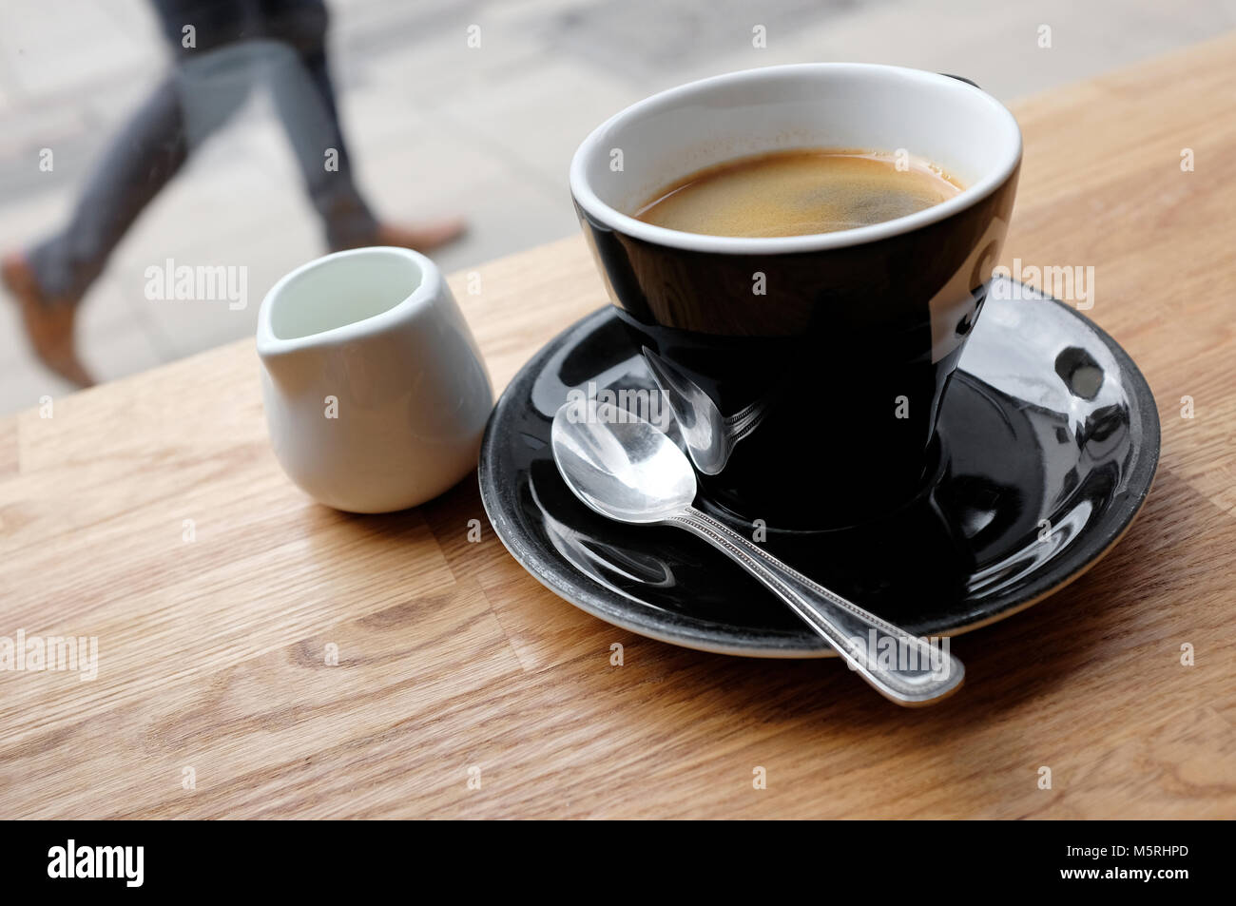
In the real scene, the black coffee cup seen at column 808, row 293 and the spot at pixel column 463, row 411 are separated by 104 millimeters, point to point.
In this image, the depth of the black coffee cup is roughly 339 millimeters.
The range from the camera to the spot at pixel column 154, row 645 is 390 millimeters.
From where the picture was taken, the silver teaspoon is about 385 millimeters away.
From the viewpoint of this photo, the black saucer is 362 millimeters away.
Between the black saucer seen at column 910, row 564 and the silver teaspoon seen at column 666, row 498, the distance is 56 millimeters.
The camera sees the white ceramic milk jug at a depth of 389 millimeters.
The camera sees the spot at pixel column 269, row 596 at a depth of 398 millimeters.
